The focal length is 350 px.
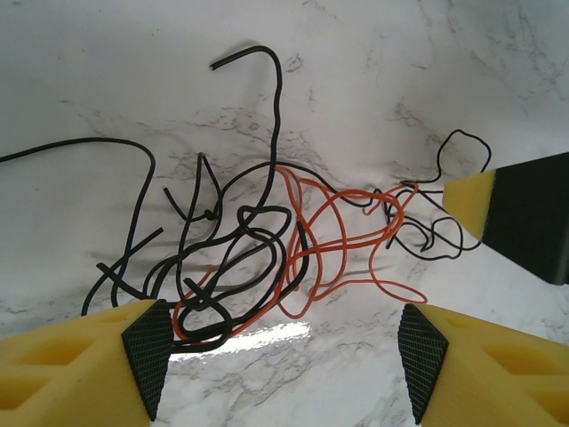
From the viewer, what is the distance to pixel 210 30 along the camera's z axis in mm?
169

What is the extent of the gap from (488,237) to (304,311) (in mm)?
105

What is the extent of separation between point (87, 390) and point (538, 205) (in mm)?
173

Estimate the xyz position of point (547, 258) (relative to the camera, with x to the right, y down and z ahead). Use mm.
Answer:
(113, 20, 147)

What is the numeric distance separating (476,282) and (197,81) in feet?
0.875

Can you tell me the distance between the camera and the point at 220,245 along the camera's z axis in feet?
0.582

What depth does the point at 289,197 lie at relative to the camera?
0.196m

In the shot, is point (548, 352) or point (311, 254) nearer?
point (548, 352)

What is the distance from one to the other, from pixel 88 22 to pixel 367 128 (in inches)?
6.23

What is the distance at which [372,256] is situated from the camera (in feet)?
0.748

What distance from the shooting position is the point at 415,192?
24.5cm

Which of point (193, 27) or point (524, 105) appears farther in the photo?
point (524, 105)

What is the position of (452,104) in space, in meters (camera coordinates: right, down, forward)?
(0.128, -0.082, 0.261)

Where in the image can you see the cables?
[258, 249]

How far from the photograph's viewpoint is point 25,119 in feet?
0.443

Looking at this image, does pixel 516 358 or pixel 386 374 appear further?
pixel 386 374

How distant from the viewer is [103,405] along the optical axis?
6.6 cm

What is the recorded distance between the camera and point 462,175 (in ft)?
0.892
